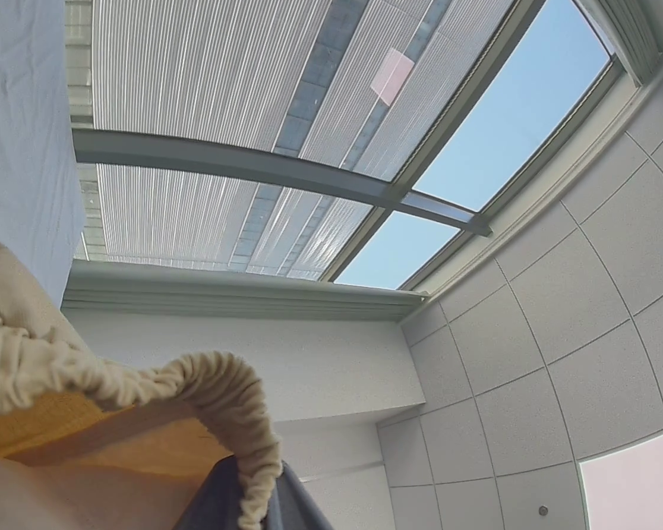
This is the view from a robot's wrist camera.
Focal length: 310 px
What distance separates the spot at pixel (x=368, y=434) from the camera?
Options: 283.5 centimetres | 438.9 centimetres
283.5 centimetres
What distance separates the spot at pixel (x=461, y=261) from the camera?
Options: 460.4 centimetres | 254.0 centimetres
254.0 centimetres
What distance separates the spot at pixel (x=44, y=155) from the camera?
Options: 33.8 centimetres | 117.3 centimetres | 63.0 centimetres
63.0 centimetres
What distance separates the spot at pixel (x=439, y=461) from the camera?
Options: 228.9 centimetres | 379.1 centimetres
228.9 centimetres
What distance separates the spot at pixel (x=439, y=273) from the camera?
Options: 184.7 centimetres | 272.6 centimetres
272.6 centimetres
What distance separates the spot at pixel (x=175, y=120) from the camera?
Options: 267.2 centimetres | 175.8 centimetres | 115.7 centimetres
115.7 centimetres
